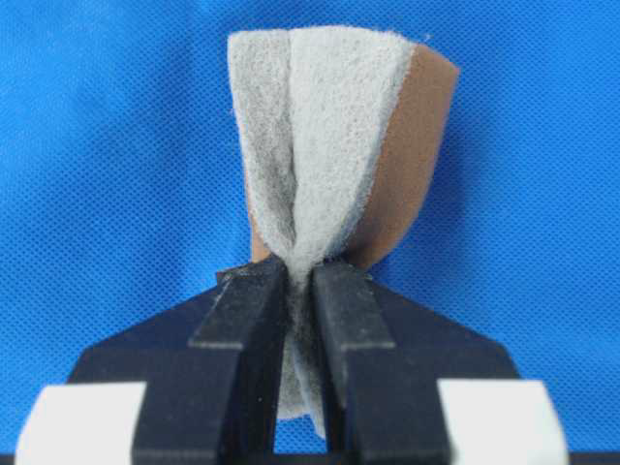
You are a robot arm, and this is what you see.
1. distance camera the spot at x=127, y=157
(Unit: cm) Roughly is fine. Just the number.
18
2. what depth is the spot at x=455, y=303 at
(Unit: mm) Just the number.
178
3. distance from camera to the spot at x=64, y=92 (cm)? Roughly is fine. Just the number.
18
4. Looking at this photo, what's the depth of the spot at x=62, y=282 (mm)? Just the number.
180
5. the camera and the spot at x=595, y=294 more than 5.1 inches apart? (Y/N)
Y
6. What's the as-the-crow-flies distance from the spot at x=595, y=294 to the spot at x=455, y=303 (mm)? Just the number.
39
